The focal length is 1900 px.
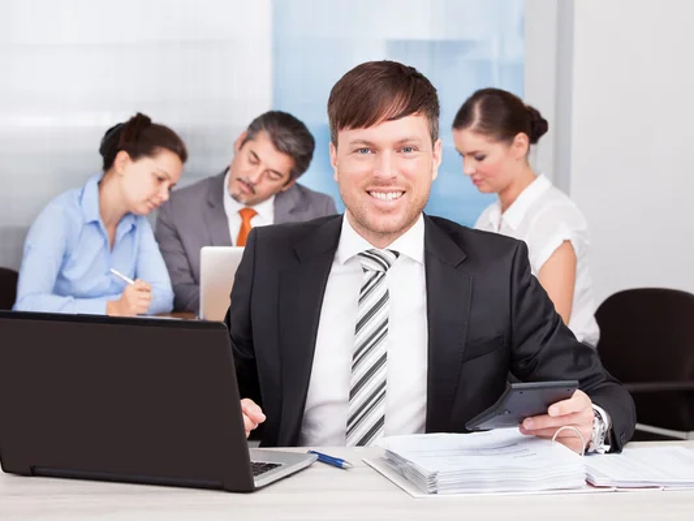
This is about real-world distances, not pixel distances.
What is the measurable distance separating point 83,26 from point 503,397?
19.5ft

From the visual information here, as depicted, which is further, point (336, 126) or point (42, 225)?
point (42, 225)

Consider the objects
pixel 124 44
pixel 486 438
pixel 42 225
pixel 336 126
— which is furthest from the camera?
pixel 124 44

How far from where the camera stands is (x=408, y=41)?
9162 mm

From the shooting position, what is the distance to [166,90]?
350 inches

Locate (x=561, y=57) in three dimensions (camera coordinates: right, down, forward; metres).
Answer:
(1.03, -0.97, 9.12)

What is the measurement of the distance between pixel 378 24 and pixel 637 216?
1.54m

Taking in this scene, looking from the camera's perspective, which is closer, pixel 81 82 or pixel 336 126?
pixel 336 126

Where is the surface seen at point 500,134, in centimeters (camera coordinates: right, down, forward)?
(59, -48, 729)

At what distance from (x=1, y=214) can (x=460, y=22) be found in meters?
2.37

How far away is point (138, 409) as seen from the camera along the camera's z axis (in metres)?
3.04

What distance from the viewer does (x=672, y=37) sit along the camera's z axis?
28.9ft

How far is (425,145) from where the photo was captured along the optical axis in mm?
4080

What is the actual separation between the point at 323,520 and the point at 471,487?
0.36 metres

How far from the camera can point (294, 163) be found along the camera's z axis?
8435mm

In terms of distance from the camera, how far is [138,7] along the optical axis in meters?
8.80

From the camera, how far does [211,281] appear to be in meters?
6.11

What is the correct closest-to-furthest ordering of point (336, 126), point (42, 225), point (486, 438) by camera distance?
point (486, 438) < point (336, 126) < point (42, 225)

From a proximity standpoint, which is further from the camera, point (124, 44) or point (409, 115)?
point (124, 44)

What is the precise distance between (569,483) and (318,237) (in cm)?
122

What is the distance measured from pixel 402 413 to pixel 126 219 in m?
4.05

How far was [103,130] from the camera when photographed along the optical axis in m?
8.81

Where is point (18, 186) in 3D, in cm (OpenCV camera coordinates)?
(-151, -34, 874)
